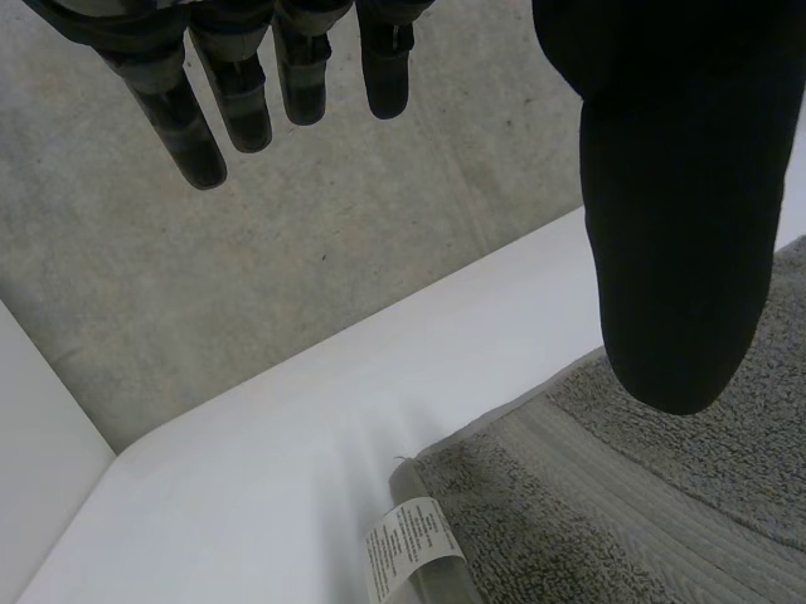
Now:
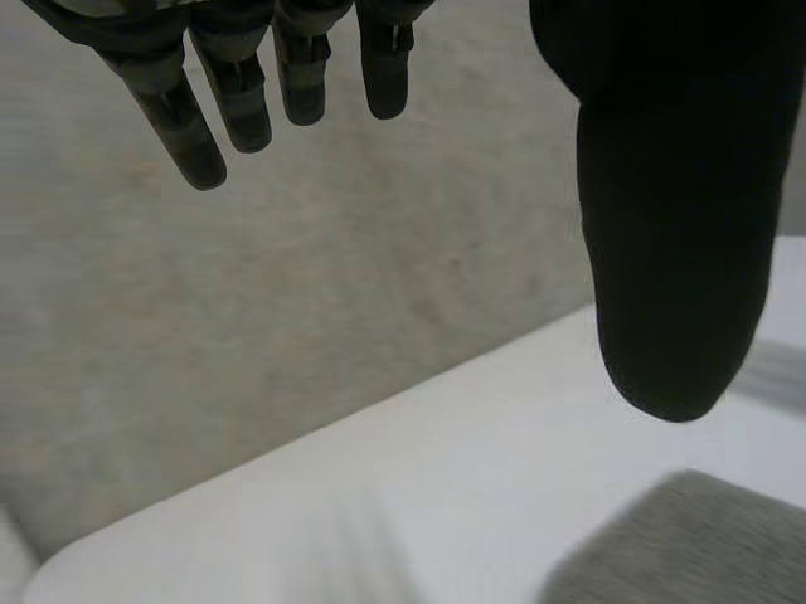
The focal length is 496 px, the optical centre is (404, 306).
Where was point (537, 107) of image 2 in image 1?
out of view
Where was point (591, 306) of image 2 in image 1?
hidden
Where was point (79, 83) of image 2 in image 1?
out of view
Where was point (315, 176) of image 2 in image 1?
out of view
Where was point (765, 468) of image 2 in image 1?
out of view
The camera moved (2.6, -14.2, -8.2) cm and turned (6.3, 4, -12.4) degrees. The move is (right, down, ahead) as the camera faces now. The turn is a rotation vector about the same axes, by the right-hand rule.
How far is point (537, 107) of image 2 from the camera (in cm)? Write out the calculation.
In image 1: out of view, so can't triangulate
Depth by eye ~ 73.7 cm
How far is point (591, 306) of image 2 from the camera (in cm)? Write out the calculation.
In image 1: hidden, so can't triangulate
Depth by eye ~ 81.4 cm
